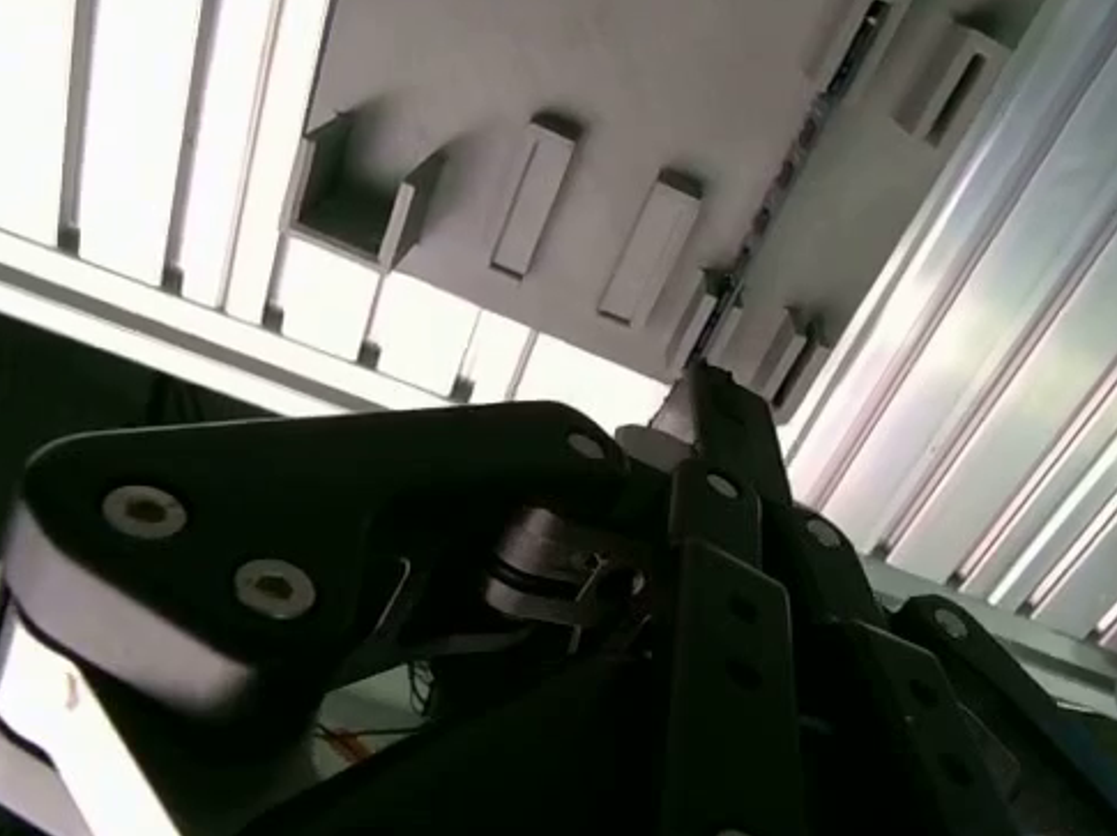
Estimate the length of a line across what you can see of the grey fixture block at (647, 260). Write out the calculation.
Physical size ≈ 5.6 cm
Opposite edges: (620, 320), (686, 178)
Size in pixels = √((686 − 620)² + (320 − 178)²) = 157 px
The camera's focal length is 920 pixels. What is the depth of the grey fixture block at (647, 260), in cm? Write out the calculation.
Distance from the camera = focal length × physical size / size in pixels = 920 × 5.6 / 157 = 32.8 cm
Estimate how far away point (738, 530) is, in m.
0.12
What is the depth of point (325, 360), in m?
0.37
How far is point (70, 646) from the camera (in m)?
0.07
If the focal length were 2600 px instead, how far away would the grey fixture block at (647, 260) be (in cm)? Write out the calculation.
Distance from the camera = focal length × physical size / size in pixels = 2600 × 5.6 / 157 = 92.7 cm
